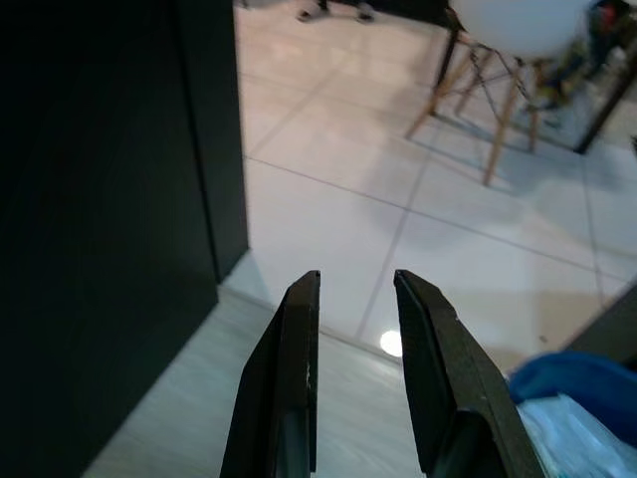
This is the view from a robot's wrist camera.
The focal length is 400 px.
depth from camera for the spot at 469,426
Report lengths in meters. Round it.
0.07
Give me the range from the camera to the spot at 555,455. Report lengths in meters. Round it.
0.56
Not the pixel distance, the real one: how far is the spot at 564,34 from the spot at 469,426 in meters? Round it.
1.21
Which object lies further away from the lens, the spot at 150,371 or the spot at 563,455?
spot at 150,371
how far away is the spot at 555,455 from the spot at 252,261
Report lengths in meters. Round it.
0.69
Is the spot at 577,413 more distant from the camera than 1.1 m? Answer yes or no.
No.
